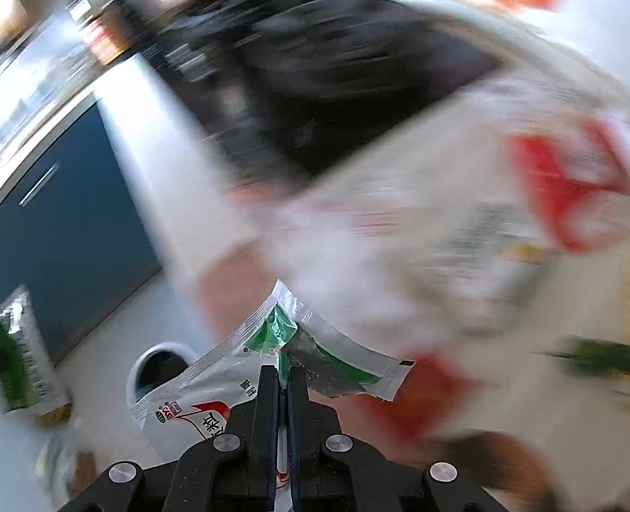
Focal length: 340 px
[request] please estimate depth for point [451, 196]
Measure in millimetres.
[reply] 260mm
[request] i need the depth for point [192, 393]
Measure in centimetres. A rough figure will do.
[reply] 13cm
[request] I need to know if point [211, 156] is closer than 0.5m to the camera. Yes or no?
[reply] yes
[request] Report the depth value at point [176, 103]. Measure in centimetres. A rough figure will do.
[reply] 44cm
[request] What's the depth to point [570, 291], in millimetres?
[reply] 206mm
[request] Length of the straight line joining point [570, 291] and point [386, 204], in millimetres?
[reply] 167mm
